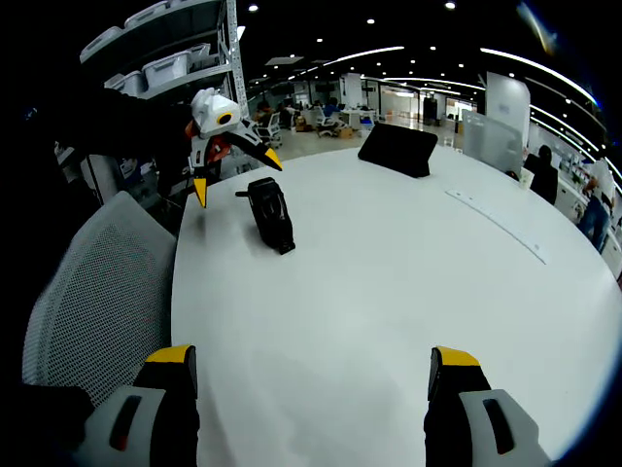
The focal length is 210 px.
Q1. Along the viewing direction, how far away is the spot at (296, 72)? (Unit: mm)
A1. 4344 millimeters

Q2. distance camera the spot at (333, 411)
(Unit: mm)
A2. 128 millimeters

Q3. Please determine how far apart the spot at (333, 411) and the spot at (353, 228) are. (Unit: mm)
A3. 247 millimeters

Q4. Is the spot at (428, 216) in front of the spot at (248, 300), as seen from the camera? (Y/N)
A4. N

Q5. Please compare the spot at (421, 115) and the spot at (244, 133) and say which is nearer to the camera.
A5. the spot at (244, 133)

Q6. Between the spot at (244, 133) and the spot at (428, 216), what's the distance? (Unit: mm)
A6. 356 millimeters

